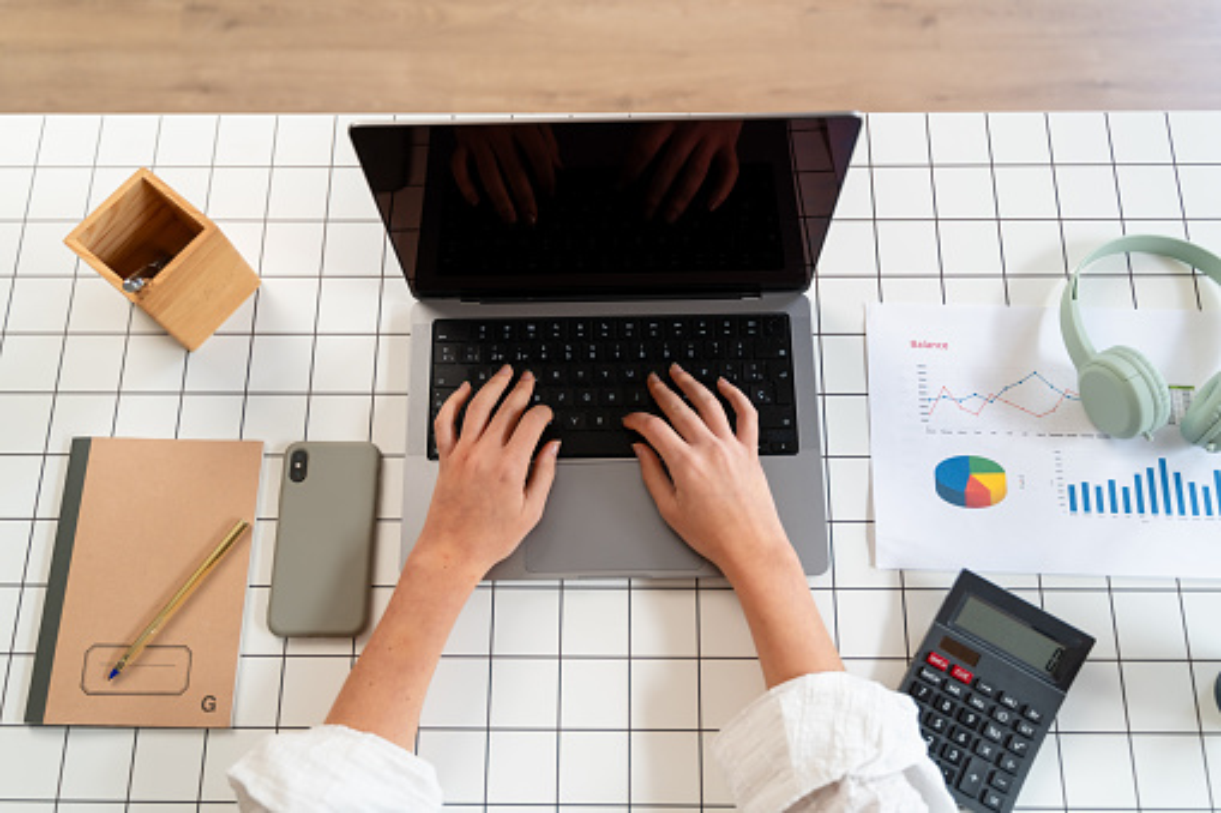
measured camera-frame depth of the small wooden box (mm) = 899
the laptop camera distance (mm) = 921
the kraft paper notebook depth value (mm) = 878
